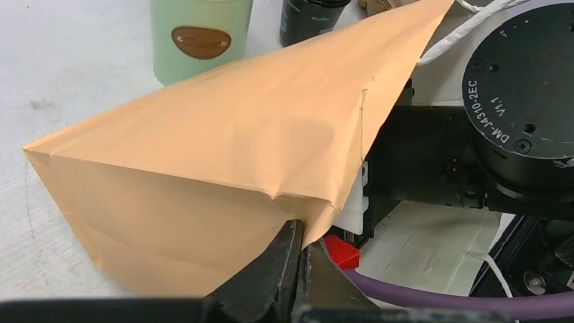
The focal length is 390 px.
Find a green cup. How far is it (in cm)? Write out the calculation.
Position in the image: (200, 14)
Endpoints: (150, 14), (250, 14)
Size in pixels = 250 - 150 = 100 px
Physical size ≈ 9.8 cm
Depth = focal length · physical size / size in pixels = 390 · 9.8 / 100 = 38.2 cm
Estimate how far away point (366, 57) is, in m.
0.163
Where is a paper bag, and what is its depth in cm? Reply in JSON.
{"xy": [175, 185], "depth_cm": 17.7}
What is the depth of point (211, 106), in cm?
18.7
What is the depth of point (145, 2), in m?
0.512
